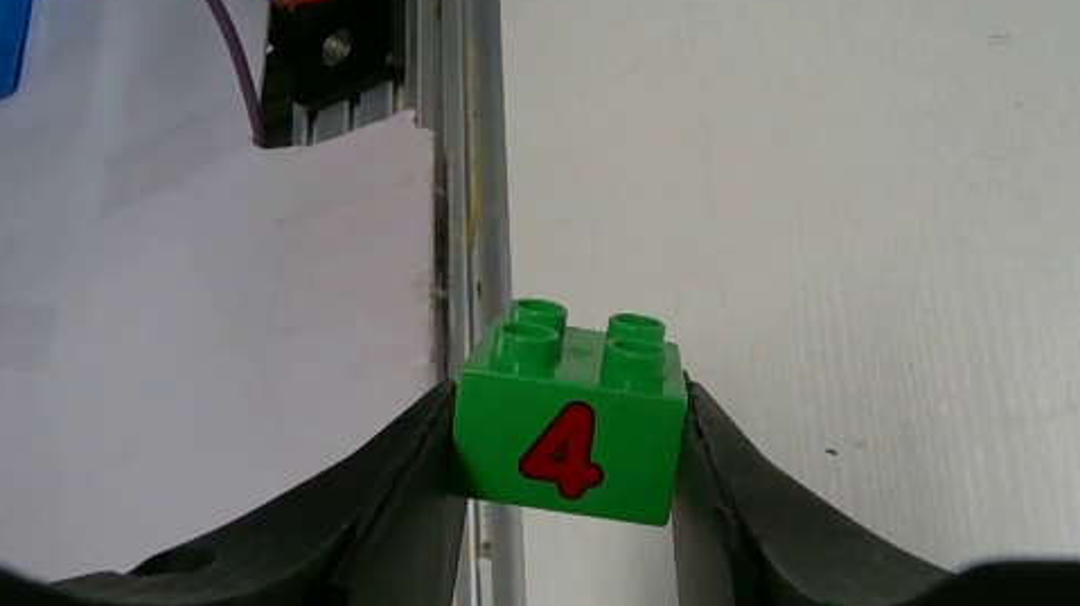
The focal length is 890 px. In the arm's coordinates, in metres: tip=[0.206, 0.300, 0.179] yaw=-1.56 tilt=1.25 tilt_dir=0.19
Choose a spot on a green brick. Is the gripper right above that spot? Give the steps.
Green brick: pixel (560, 402)
Where the gripper would land: (572, 401)
Offset right in the image ≈ 0.013 m
Offset up in the image ≈ -0.006 m
Image right, in the arm's axes = (cos(yaw), sin(yaw)) = (cos(-1.56), sin(-1.56)) = (0.011, -1.000)
Image up, in the arm's axes = (-sin(yaw), cos(yaw)) = (1.000, 0.011)
Move = offset right × image right + offset up × image up = 0.013 × (0.011, -1.000) + (-0.006) × (1.000, 0.011) = (-0.006, -0.013) m
Goal = tip + move = (0.206, 0.300) + (-0.006, -0.013) = (0.200, 0.287) m
Length of the move = √((-0.006)² + (-0.013)²) = 0.014 m
Lined up (within 0.02 m)? 0.014 < 0.02, so yes
